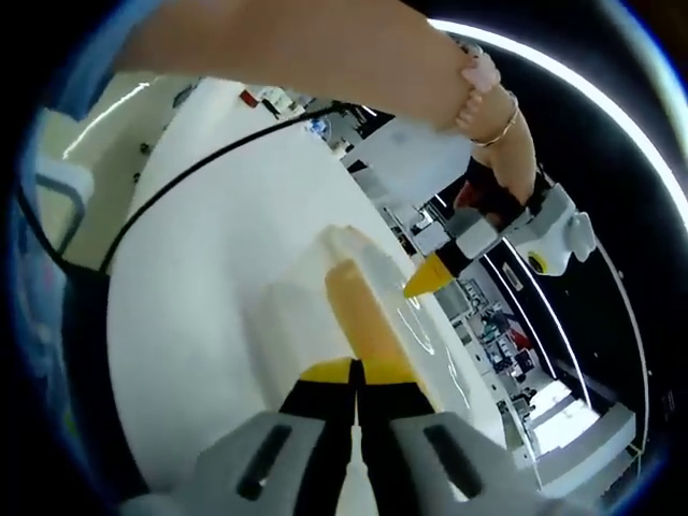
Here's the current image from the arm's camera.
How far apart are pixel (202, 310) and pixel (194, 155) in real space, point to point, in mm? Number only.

212

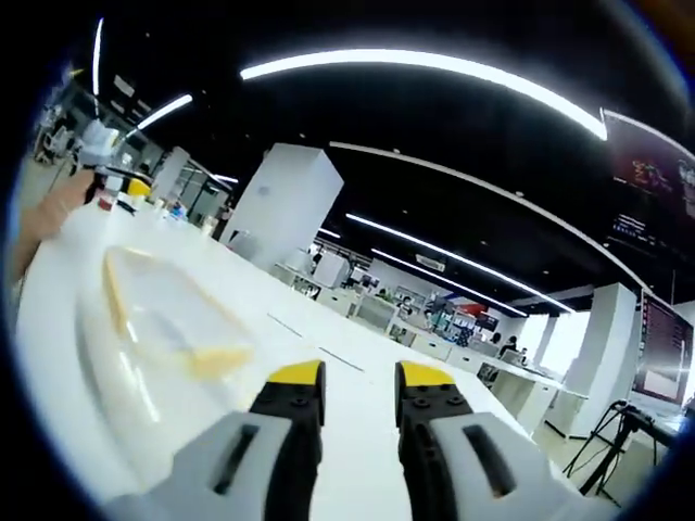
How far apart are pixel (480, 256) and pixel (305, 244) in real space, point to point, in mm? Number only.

3447

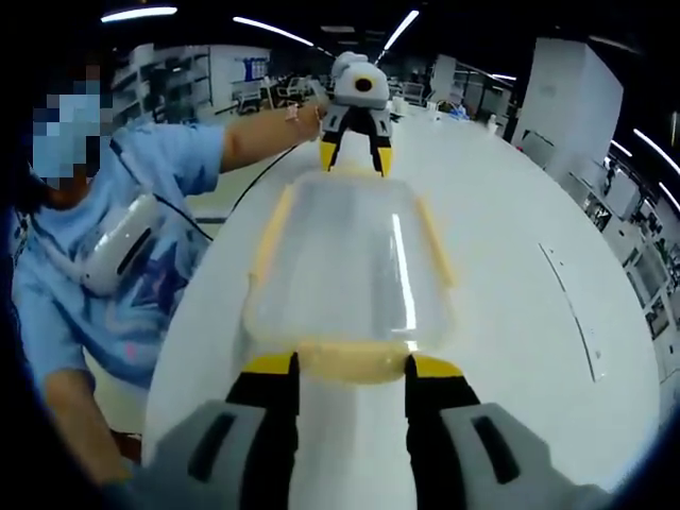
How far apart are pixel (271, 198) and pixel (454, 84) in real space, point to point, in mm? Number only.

6021

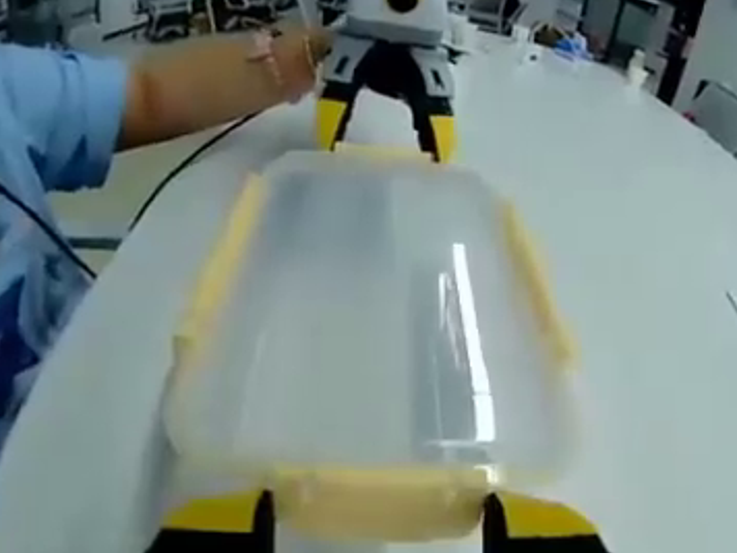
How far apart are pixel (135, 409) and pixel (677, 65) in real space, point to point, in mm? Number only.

4165

